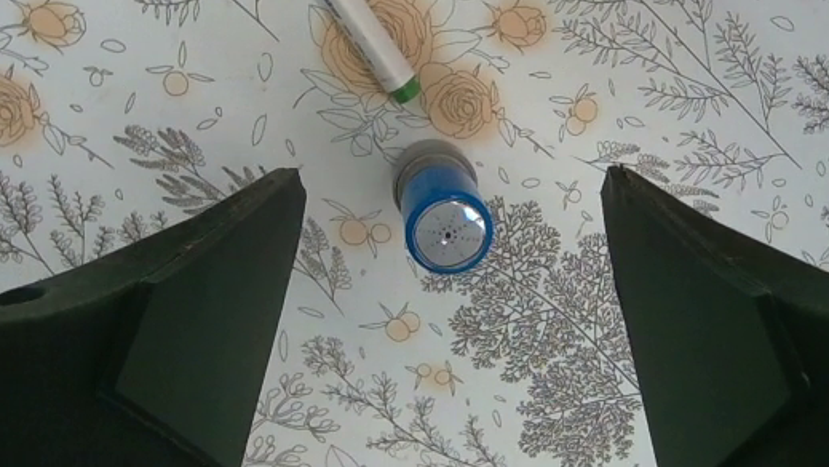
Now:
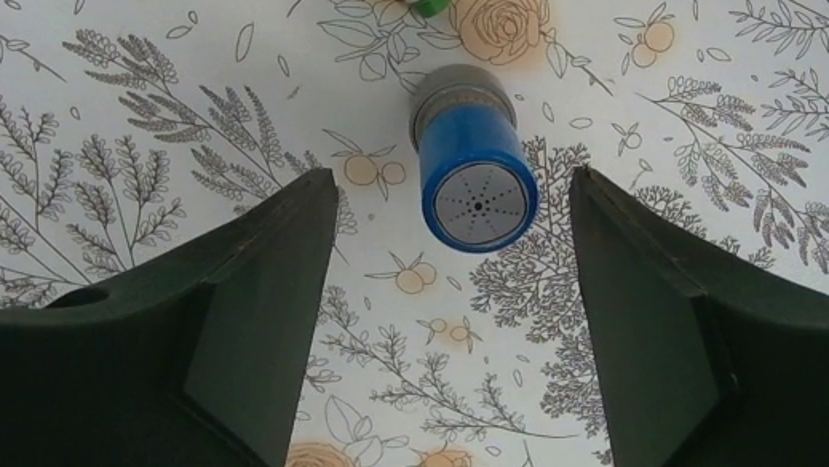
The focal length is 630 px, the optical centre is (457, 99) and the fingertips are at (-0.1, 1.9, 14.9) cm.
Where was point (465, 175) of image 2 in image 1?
[436, 211]
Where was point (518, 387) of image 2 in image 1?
[497, 428]
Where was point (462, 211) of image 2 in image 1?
[436, 240]
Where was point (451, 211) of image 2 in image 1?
[427, 241]
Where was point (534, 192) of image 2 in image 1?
[488, 222]
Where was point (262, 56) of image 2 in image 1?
[273, 141]
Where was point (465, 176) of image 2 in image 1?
[436, 212]
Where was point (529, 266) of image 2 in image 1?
[498, 310]
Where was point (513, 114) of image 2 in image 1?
[475, 176]
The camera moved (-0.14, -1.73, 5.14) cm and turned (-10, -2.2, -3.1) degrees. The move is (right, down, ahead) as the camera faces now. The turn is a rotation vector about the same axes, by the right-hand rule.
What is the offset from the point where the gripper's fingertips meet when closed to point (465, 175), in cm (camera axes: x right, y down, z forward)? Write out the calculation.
Match in image 1: (436, 211)
Lens distortion: small
Corrected for the turn = (436, 211) rotated by (10, 2.2, 3.1) degrees = (457, 99)
Disparity in y = 99 − 175 = -76 px
Pixels from centre = 99 − 99 = 0 px
Depth = (focal length × move down − pixels from centre × move ahead) ÷ disparity = (630 × (-1.73) − 0 × 5.14) ÷ (-76) = (-1089.9 − 0) ÷ (-76) = -1089.9 ÷ (-76) = 14.3 cm
Right of the camera = (x − centre x) × depth ÷ focal length = (465 − 457) × 14.3 ÷ 630 = 0.2 cm
Down from the camera = (y − centre y) × depth ÷ focal length = (175 − 99) × 14.3 ÷ 630 = 1.7 cm
From the fingertips = (right, down, depth) − fingertips = (0.2, 1.7, 14.3) − (-0.1, 1.9, 14.9) = (0.3, -0.2, -0.6) cm
Is that point where the fingertips would close? yes
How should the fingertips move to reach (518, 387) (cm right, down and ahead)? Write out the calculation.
Match in image 1: (497, 428)
Lens distortion: small
Corrected for the turn = (497, 428) rotated by (10, 2.2, 3.1) degrees = (504, 301)
Disparity in y = 301 − 387 = -86 px
Pixels from centre = 301 − 99 = 202 px
Depth = (focal length × move down − pixels from centre × move ahead) ÷ disparity = (630 × (-1.73) − 202 × 5.14) ÷ (-86) = (-1089.9 − 1038.28) ÷ (-86) = -2128.18 ÷ (-86) = 24.7 cm
Right of the camera = (x − centre x) × depth ÷ focal length = (518 − 457) × 24.7 ÷ 630 = 2.4 cm
Down from the camera = (y − centre y) × depth ÷ focal length = (387 − 99) × 24.7 ÷ 630 = 11.3 cm
From the fingertips = (right, down, depth) − fingertips = (2.4, 11.3, 24.7) − (-0.1, 1.9, 14.9) = (2.5, 9.4, 9.8) cm
Is that point where the fingertips would close? no
